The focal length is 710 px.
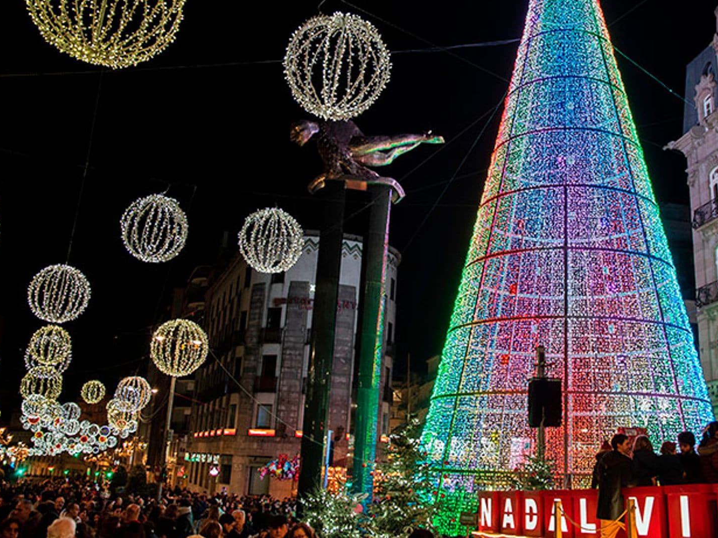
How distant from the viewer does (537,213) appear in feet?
47.6

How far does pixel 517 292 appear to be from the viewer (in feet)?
49.5

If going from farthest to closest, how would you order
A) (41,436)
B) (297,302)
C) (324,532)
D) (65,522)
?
(41,436) → (297,302) → (324,532) → (65,522)

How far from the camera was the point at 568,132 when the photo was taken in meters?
14.5

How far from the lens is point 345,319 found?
39.6 meters

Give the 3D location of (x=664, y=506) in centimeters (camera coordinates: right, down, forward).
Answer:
(268, 209, 611)

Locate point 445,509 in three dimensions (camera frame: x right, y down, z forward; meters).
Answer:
(1.64, 4.57, 13.35)

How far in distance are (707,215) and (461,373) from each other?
1630 cm

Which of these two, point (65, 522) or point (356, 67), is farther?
point (356, 67)

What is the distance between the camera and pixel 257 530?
14.0 m

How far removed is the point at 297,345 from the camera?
1611 inches

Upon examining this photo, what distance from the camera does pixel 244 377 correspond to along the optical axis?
41.6 metres

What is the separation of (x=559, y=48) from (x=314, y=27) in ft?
21.9

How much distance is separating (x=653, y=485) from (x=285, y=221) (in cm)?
1180

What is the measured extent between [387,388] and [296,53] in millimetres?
34246

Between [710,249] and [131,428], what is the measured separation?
112 feet

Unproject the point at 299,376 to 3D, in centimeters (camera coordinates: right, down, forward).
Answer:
(-338, 616, 4053)

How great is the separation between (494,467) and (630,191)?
6.24m

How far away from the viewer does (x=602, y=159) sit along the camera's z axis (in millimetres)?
14512

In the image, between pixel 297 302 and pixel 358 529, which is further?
pixel 297 302

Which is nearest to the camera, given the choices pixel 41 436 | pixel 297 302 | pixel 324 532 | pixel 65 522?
pixel 65 522

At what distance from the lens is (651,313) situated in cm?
1420
